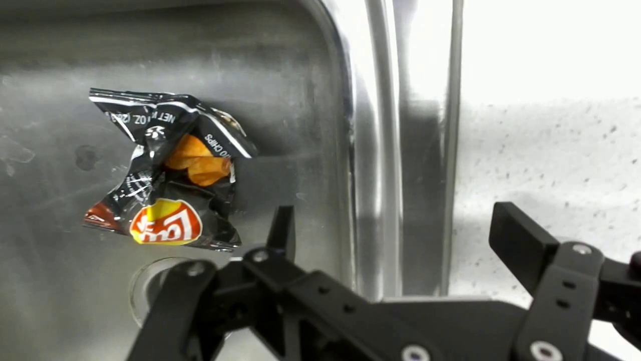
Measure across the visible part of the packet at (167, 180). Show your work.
True span: about 11.2 cm
Edges: (162, 243), (175, 95)
Span in the image = sqrt((175 - 162)^2 + (243 - 95)^2) = 149 px
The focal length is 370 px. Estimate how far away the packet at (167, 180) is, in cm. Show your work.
Depth = focal length * true span / span in the image = 370 * 11.2 / 149 = 27.8 cm
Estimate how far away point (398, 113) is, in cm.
17.5
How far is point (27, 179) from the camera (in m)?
0.334
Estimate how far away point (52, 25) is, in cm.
28.3
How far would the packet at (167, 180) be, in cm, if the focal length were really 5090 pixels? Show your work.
Depth = focal length * true span / span in the image = 5090 * 11.2 / 149 = 382.6 cm
